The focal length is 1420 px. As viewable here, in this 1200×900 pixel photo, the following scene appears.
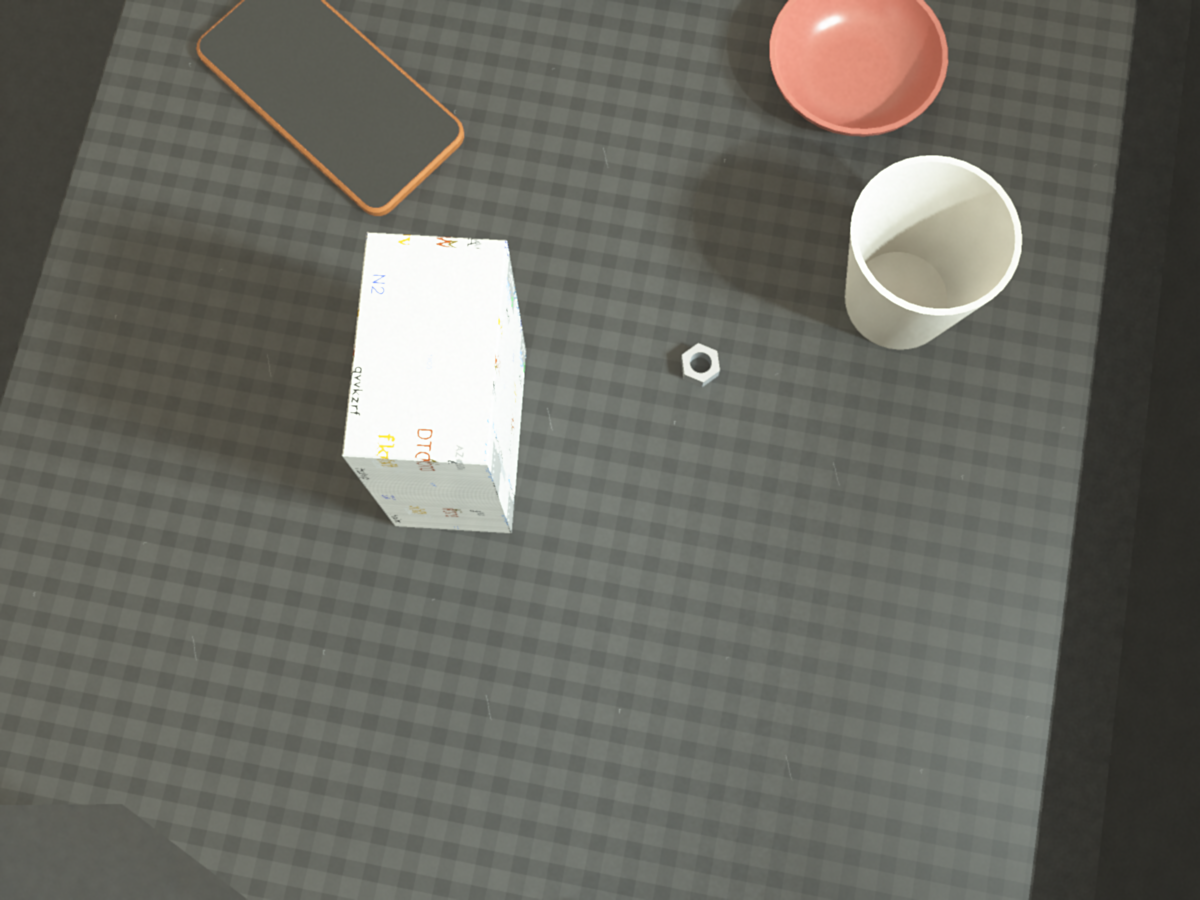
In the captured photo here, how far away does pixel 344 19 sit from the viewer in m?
0.83

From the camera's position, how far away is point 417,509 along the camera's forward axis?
0.71 meters

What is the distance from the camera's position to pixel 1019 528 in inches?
30.03

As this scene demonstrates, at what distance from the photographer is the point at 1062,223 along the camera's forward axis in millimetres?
805

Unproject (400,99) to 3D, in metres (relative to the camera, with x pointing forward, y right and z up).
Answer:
(0.815, -0.115, 0.202)

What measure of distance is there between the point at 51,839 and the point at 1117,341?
47.22 inches

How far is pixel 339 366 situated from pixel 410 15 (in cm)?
21.9

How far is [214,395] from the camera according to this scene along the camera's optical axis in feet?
2.56

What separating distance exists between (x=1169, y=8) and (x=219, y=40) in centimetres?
111.3

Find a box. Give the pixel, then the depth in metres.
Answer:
(437, 382), 0.614 metres

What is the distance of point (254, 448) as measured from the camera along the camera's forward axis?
77.4cm

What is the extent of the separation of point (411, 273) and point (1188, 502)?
0.89m

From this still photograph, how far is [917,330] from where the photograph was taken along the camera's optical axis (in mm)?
733

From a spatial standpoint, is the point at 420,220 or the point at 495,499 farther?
the point at 420,220

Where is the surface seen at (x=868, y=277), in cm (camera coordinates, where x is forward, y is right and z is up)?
(69.8, 13.2, 8.5)

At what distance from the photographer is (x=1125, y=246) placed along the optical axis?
57.40 inches

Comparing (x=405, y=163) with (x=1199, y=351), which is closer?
(x=405, y=163)

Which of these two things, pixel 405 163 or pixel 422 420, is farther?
pixel 405 163

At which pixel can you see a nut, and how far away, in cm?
(704,354), 77.9 cm
